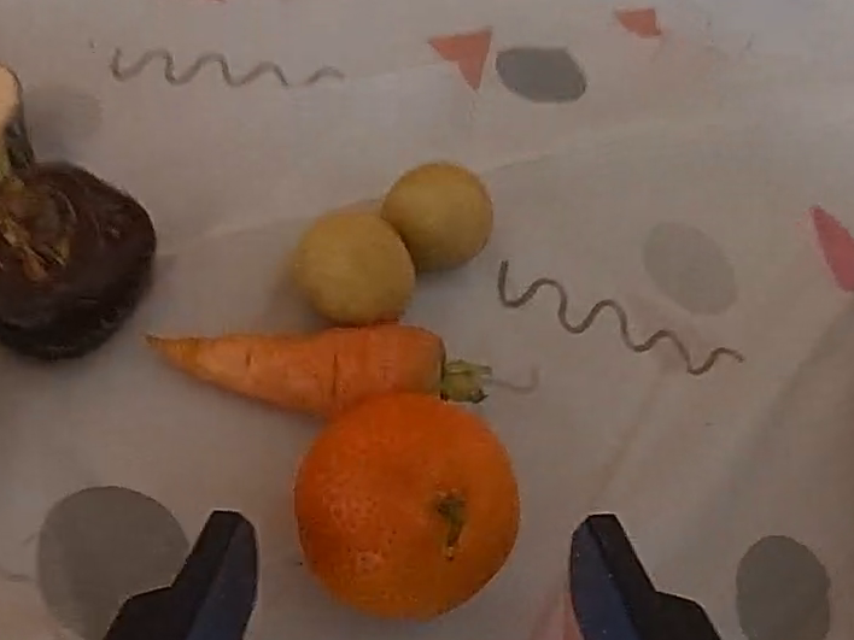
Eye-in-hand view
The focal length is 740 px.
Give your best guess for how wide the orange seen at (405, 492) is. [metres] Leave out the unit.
0.036
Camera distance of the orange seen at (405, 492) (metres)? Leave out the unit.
0.111
